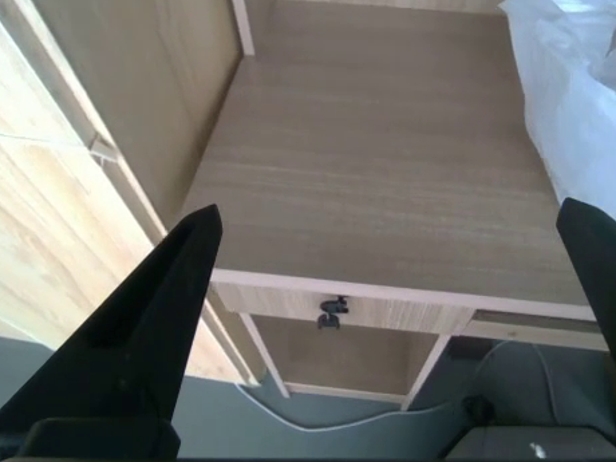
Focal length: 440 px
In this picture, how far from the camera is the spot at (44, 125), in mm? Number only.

362

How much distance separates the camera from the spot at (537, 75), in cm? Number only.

37.9

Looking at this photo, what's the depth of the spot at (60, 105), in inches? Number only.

13.5

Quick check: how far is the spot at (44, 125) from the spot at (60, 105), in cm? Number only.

3.0

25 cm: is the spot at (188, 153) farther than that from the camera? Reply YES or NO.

YES.

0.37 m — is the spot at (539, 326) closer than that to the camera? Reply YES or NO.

NO.

